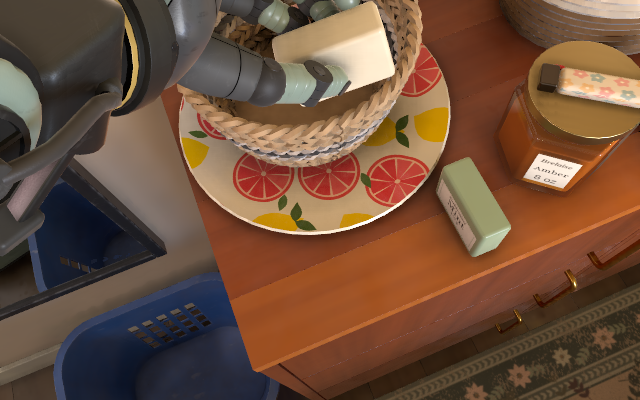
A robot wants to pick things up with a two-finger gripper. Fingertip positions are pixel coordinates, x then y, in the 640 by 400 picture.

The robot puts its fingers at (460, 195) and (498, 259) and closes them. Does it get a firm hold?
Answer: No

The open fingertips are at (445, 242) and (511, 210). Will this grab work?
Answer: Yes

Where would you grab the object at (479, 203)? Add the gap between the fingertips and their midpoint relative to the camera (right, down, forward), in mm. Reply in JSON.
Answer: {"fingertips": [[444, 233], [496, 189]], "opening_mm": 65, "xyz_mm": [136, 10, 477]}

